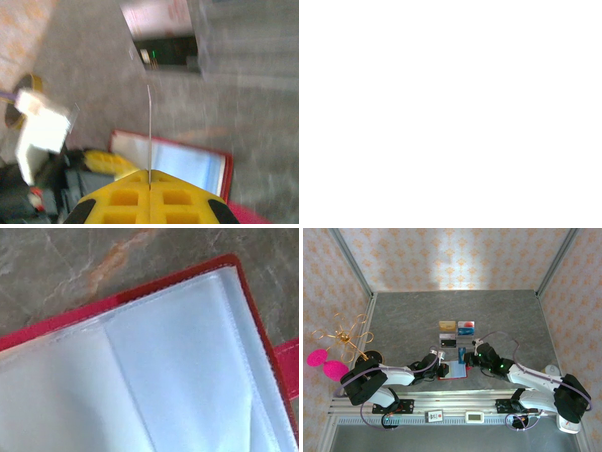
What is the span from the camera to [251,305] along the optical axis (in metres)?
0.160

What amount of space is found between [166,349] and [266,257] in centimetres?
8.1

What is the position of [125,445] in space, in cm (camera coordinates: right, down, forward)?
(-0.6, 2.9, 10.7)

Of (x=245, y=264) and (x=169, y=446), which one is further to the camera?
(x=245, y=264)

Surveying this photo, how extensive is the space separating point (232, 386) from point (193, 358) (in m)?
0.019

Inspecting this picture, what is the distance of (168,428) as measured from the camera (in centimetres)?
11.7

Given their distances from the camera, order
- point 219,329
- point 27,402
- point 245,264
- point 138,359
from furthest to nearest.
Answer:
point 245,264 > point 219,329 > point 138,359 > point 27,402

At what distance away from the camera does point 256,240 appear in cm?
17.5

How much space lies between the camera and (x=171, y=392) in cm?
12.0

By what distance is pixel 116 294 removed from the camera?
0.120 meters

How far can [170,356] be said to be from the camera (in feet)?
0.399

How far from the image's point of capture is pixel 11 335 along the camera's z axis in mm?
95

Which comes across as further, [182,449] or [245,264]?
[245,264]

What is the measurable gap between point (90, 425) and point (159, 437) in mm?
23

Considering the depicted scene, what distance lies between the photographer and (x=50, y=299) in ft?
0.344

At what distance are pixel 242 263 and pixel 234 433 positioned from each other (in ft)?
0.229

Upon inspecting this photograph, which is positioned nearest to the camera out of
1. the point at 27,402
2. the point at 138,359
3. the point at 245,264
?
the point at 27,402

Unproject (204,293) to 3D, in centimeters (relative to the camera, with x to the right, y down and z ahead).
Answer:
(1.8, -1.5, 13.5)

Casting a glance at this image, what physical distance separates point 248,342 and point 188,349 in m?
0.029

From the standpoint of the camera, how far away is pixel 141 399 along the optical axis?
0.370 feet

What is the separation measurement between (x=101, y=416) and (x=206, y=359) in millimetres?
43

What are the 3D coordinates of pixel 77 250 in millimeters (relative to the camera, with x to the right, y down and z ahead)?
(-21, -26, 114)
